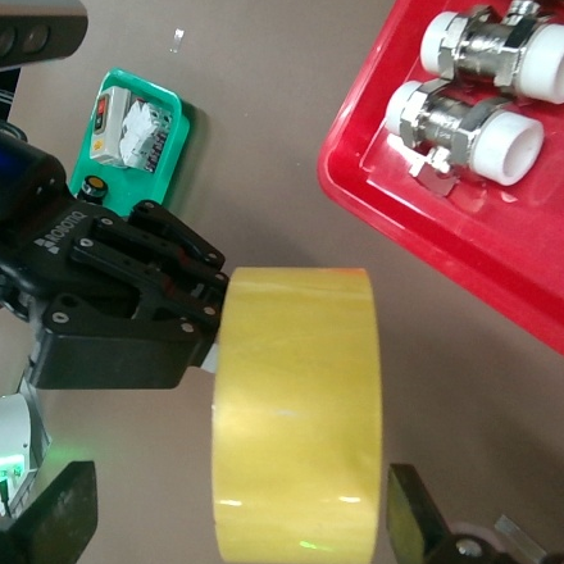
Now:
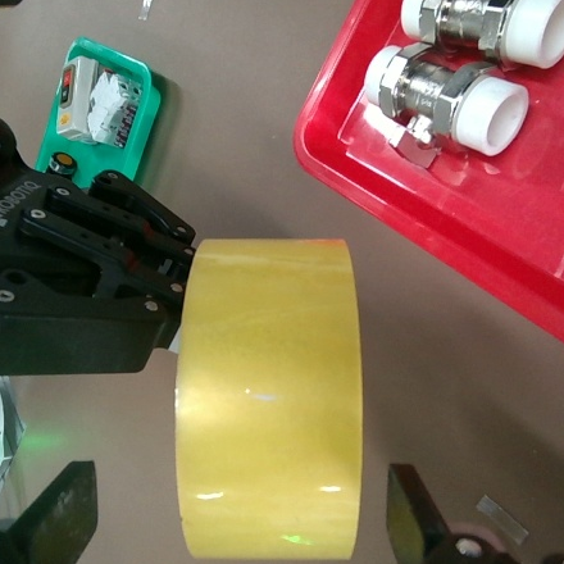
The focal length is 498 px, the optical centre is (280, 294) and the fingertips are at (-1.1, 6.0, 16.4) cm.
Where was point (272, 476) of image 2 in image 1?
[297, 486]
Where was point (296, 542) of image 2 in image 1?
[319, 549]
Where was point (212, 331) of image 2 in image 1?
[245, 352]
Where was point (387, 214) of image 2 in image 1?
[407, 239]
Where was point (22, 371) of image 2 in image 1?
[71, 386]
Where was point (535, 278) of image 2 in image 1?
[550, 303]
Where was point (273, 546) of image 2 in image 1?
[298, 552]
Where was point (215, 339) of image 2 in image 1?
[249, 359]
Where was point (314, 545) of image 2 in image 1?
[336, 552]
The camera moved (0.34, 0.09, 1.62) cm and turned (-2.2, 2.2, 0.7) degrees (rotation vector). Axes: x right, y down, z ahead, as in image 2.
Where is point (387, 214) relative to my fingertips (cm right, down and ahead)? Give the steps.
In image 1: (407, 239)
Lens distortion: small
Corrected for the turn = (407, 239) rotated by (2.2, -2.2, -0.7) degrees = (387, 219)
Disparity in y = 219 - 214 = 5 px, too small to triangulate
Depth by eye ≈ 34.3 cm
Right of the camera = (x - centre x) × depth / focal length = (387 - 280) × 34.3 / 498 = 7.4 cm
Down from the camera = (y - centre y) × depth / focal length = (214 - 294) × 34.3 / 498 = -5.5 cm
From the fingertips = (right, down, depth) - fingertips = (7.4, -5.5, 34.3) - (-1.1, 6.0, 16.4) = (8.5, -11.5, 17.9) cm
Between the fingers? no
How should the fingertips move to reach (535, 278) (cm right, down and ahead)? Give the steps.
In image 1: (550, 303)
Lens distortion: small
Corrected for the turn = (550, 303) rotated by (2.2, -2.2, -0.7) degrees = (526, 281)
Disparity in x = 526 - 535 = -9 px, too small to triangulate
Depth by eye ≈ 28.6 cm
Right of the camera ≈ 14.8 cm
Down from the camera ≈ -0.9 cm
From the fingertips = (right, down, depth) - fingertips = (14.8, -0.9, 28.6) - (-1.1, 6.0, 16.4) = (15.9, -6.9, 12.2) cm
Between the fingers? no
